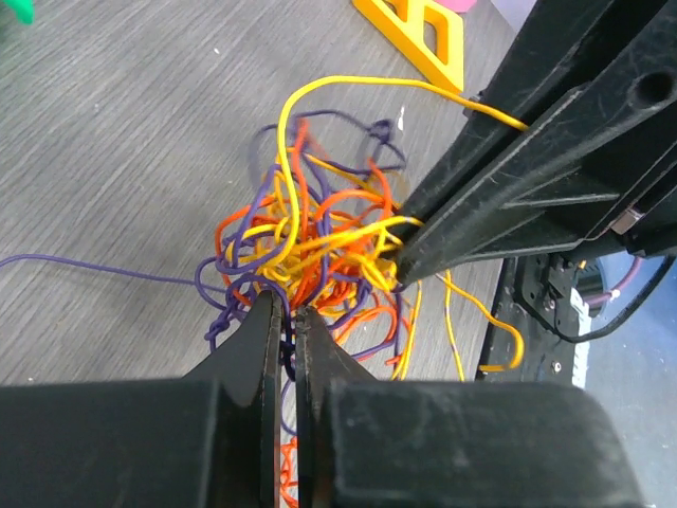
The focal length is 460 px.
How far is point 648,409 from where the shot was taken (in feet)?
1.677

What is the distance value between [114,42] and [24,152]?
0.285 ft

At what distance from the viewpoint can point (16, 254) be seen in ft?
0.628

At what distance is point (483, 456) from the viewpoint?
0.032 meters

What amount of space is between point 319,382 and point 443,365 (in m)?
0.278

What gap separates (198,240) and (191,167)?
4.4cm

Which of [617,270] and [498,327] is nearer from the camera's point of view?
[498,327]

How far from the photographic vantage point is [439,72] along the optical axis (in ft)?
1.382

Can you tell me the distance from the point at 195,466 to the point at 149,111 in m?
0.254

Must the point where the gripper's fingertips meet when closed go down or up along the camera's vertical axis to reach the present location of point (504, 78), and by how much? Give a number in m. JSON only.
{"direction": "up", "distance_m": 0.070}

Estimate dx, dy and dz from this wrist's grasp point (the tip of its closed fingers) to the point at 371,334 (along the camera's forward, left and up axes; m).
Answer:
(0.157, -0.037, -0.035)

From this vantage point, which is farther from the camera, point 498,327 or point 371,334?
point 498,327

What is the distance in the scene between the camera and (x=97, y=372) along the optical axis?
0.199m

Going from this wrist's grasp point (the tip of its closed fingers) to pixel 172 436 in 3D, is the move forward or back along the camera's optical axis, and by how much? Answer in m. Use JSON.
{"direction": "back", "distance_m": 0.114}

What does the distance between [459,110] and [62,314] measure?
387 mm

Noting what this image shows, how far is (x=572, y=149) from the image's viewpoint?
128mm

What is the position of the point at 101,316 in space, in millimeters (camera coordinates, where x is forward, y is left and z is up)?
(206, 112, -30)

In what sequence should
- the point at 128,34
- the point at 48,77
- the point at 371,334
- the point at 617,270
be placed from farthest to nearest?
the point at 617,270 > the point at 371,334 > the point at 128,34 > the point at 48,77

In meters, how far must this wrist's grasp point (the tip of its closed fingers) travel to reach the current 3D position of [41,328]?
0.123

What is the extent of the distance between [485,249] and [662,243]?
0.983 ft

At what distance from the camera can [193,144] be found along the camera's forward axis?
0.859ft

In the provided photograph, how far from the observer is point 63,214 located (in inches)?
8.19

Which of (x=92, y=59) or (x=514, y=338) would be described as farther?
(x=514, y=338)

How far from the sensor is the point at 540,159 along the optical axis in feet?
0.426

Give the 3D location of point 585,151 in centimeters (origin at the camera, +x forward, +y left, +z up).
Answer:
(12.8, -6.6, 2.7)

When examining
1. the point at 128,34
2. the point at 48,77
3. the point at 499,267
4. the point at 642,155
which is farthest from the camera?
the point at 499,267

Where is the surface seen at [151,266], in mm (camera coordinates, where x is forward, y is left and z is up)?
(228, 96, -6)
